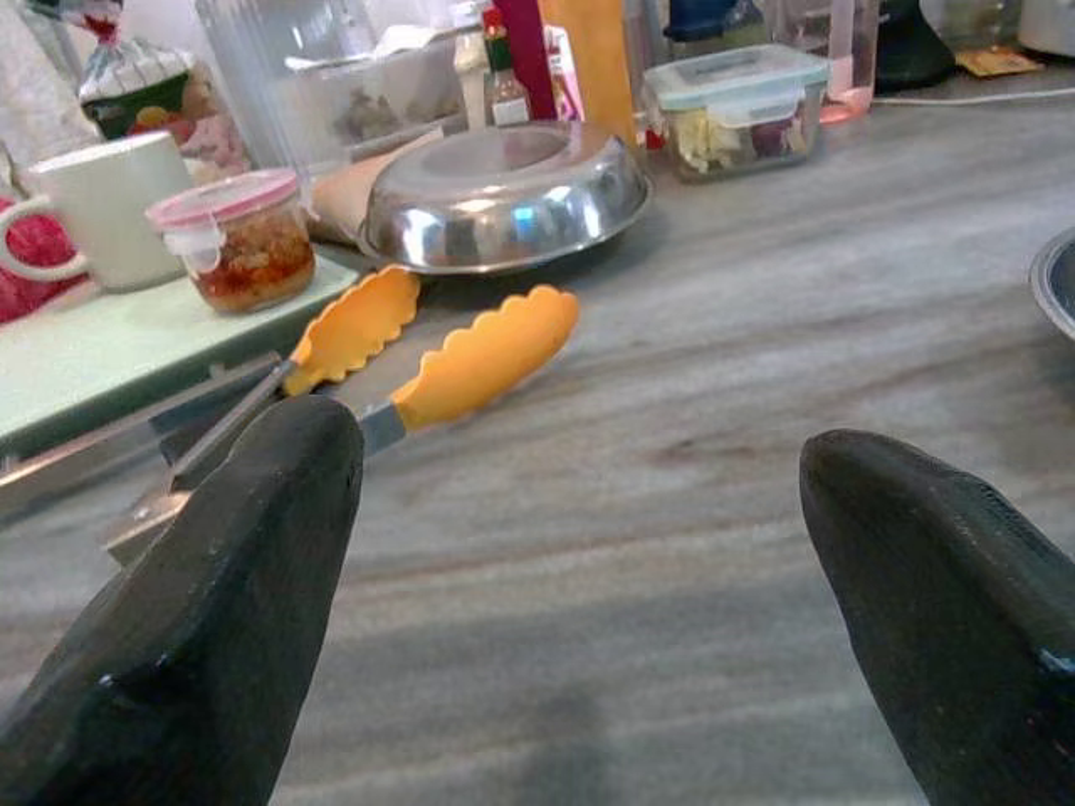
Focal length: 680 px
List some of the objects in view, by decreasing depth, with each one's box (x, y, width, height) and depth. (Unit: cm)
1. clear plastic bin: [195, 0, 270, 185], 61.1 cm
2. small sauce bottle: [450, 0, 39, 131], 53.8 cm
3. small sauce bottle: [482, 7, 50, 119], 51.0 cm
4. red cloth: [494, 0, 62, 119], 50.4 cm
5. clear plastic pitcher: [764, 0, 116, 124], 49.1 cm
6. red cloth: [0, 196, 86, 128], 42.2 cm
7. white mug: [0, 131, 191, 161], 40.6 cm
8. small plastic food container: [645, 44, 185, 136], 40.2 cm
9. small plastic food container: [146, 170, 168, 144], 33.7 cm
10. silver metal bowl: [359, 123, 291, 151], 33.4 cm
11. orange kitchen tongs: [108, 267, 470, 296], 24.7 cm

